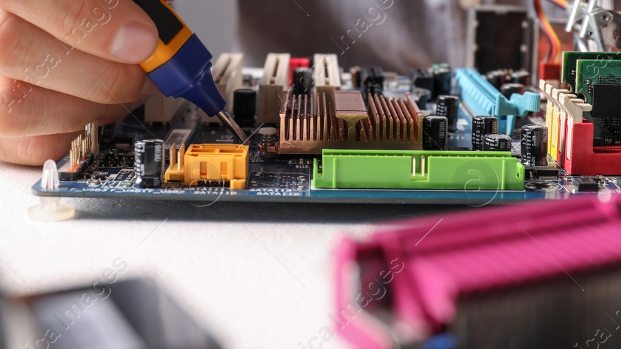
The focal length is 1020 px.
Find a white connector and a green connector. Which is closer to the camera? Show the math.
White connector: at (272, 86), depth ≈ 32.8 cm
Green connector: at (418, 170), depth ≈ 27.6 cm
Compare the depths: 27.6 < 32.8
Answer: green connector
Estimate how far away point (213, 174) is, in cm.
27.8
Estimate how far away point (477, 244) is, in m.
0.17
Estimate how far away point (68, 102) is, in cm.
31.2
